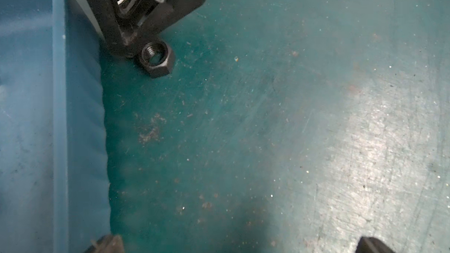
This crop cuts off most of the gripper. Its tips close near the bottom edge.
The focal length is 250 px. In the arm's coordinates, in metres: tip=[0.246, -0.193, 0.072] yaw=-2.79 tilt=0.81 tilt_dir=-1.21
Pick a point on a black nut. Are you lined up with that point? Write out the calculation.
Black nut: at (156, 59)
Going straight down, the gripper lands at: (240, 233)
Error right in the picture ≈ -0.063 m
Error up in the picture ≈ 0.114 m
Picture right, in the arm's axes = (cos(yaw), sin(yaw)) = (cos(-2.79), sin(-2.79)) = (-0.939, -0.344)
Picture up, in the arm's axes = (-sin(yaw), cos(yaw)) = (0.344, -0.939)
Move = error right * picture right + error up * picture up = -0.063 * (-0.939, -0.344) + 0.114 * (0.344, -0.939) = (0.098, -0.085) m
New position = tip + move = (0.246, -0.193) + (0.098, -0.085) = (0.344, -0.278) m
Length of the move = sqrt(0.098^2 + (-0.085)^2) = 0.130 m
Lined up (within 0.02 m)? 0.130 >= 0.02, so no
